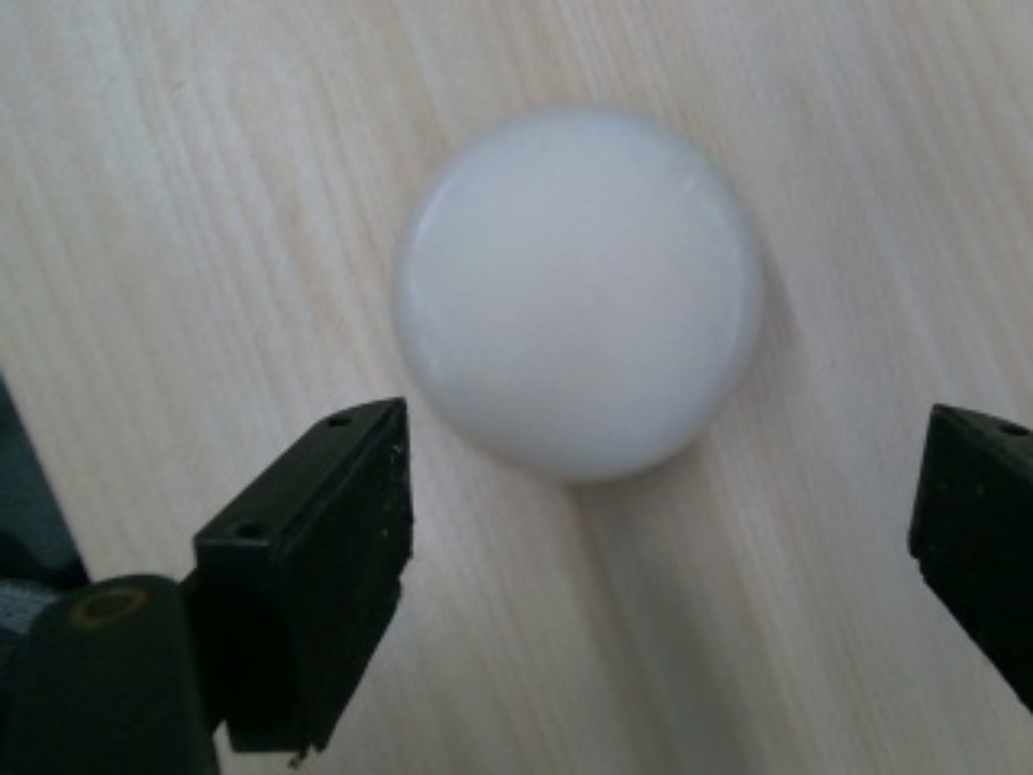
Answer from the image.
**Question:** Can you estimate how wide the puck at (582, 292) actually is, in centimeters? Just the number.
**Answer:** 6.0

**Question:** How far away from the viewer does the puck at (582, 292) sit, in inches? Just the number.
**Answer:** 4.6

